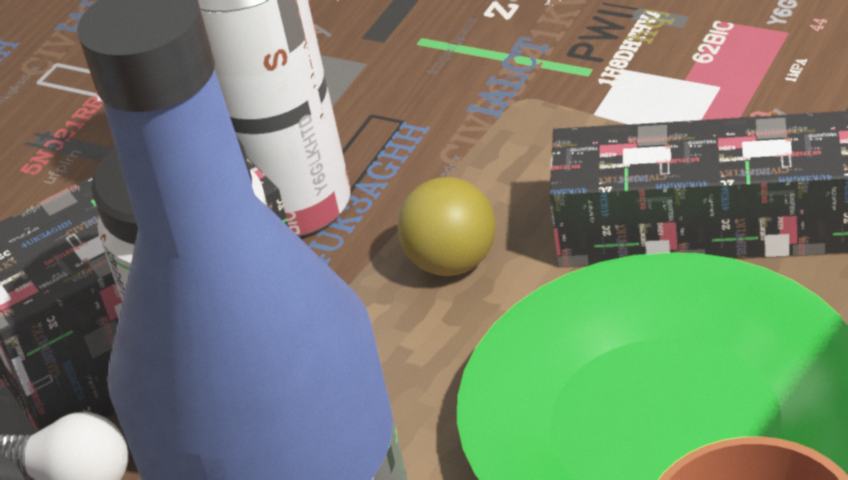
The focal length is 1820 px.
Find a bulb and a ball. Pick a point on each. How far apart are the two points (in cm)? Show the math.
Bulb: pixel (70, 450), depth: about 71.0 cm
Ball: pixel (446, 226), depth: about 77.1 cm
Gap in the image plane: about 17.1 cm
Depth gap = 77.1 - 71.0 = 6.1 cm
Straight-line distance = sqrt(gap in the image plane^2 + depth gap^2) = sqrt(17.1^2 + 6.1^2) = 18.2 cm
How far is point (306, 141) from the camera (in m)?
0.799
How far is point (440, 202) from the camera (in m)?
0.774
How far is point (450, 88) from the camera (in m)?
0.903
